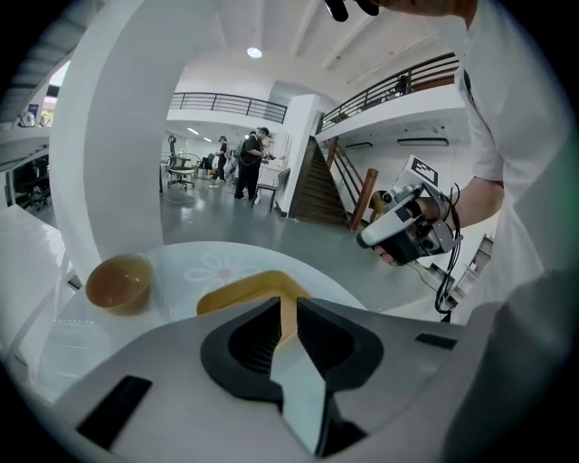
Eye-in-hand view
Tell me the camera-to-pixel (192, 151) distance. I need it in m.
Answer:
About 3.93 m
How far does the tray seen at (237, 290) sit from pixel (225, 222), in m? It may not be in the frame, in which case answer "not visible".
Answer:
About 1.61 m
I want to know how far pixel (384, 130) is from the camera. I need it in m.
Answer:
About 2.39 m
